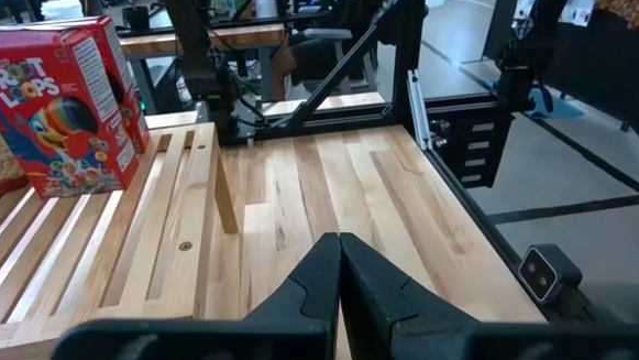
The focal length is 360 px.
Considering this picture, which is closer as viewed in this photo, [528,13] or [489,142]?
[528,13]

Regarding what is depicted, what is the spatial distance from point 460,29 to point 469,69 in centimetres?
148.3

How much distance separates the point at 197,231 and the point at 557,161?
241.5 centimetres

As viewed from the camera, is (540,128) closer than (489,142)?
No

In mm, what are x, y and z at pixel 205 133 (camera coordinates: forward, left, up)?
(380, 123, 49)

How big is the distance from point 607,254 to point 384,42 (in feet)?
4.90

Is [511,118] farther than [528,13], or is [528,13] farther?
[511,118]

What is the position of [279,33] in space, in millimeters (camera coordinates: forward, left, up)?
(1500, 167, 613)

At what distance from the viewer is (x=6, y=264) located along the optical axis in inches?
9.17

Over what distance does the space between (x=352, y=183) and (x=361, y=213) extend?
7.6 centimetres

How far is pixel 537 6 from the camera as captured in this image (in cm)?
63.6

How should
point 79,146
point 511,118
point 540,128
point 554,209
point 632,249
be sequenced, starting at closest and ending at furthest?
point 79,146
point 511,118
point 632,249
point 554,209
point 540,128

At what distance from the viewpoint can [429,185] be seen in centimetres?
56.7

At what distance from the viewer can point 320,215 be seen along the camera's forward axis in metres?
0.52

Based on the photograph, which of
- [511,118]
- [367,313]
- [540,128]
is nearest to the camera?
[367,313]

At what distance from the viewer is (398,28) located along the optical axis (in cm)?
64.6

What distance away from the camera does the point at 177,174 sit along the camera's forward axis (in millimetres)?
320

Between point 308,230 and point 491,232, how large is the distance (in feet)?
0.80

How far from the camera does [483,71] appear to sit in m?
3.36

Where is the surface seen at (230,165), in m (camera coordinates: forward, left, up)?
(0.647, 0.163, 0.026)

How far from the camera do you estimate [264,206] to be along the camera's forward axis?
0.54 metres

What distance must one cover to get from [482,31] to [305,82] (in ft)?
11.14

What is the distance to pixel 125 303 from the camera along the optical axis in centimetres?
20.2
